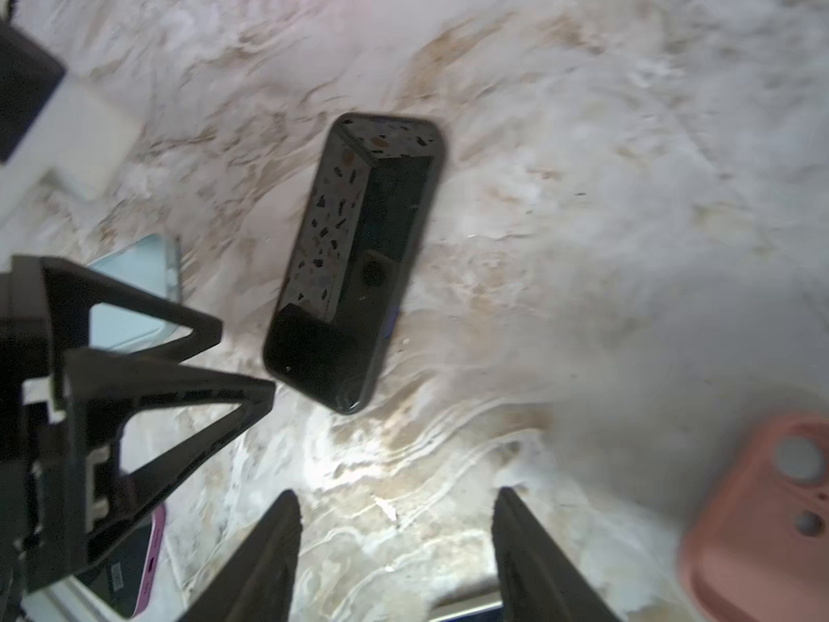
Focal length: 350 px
Give three numbers, x, y, z, in mm: the position of the glossy black rectangular phone relative to the camera, with axes x right, y down, z forward.
=> -24, -22, 189
